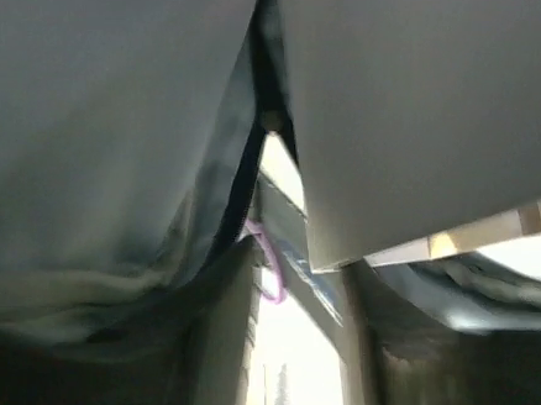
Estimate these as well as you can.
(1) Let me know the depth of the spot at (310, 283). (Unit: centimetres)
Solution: Approx. 45.9 centimetres
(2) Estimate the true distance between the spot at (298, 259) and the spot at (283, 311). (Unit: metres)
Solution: Approx. 0.114 metres
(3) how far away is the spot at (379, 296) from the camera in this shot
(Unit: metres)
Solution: Approx. 0.094 metres
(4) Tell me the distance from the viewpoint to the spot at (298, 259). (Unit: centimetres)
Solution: Approx. 46.9 centimetres
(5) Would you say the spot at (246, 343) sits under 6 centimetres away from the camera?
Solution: No
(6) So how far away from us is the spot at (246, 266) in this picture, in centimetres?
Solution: Approx. 11.9 centimetres
